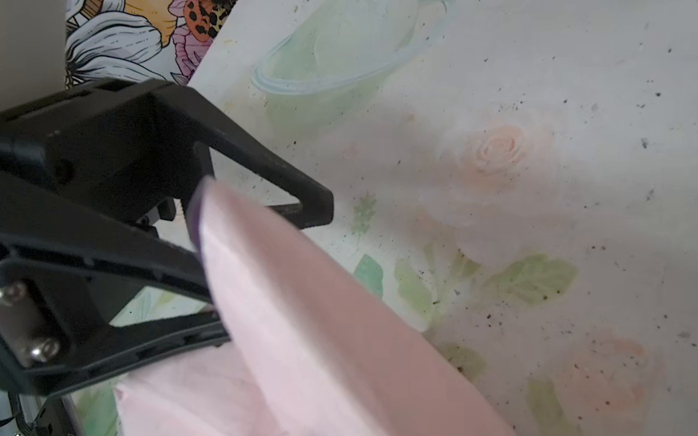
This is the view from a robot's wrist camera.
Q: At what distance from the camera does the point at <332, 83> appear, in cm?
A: It's roughly 41.4 centimeters from the lens.
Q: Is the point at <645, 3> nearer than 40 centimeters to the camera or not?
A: yes
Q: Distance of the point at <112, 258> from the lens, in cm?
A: Estimated at 11.3 centimeters.
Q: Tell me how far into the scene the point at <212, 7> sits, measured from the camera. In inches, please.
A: The point at <212, 7> sits about 28.1 inches away.
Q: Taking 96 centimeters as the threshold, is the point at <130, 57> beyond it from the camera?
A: no
